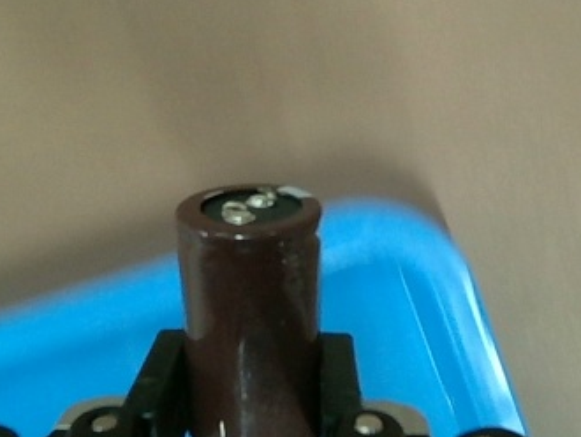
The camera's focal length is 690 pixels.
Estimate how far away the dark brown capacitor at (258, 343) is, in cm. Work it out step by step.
True size ≈ 2.7 cm
Endpoints: (187, 343), (319, 343)
Size in the image = 319 - 187 = 132 px
Distance = focal length × true size / size in the image = 690 × 2.7 / 132 = 14.1 cm
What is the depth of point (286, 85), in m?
0.252
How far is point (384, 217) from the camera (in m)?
0.219
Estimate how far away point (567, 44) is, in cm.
23.6
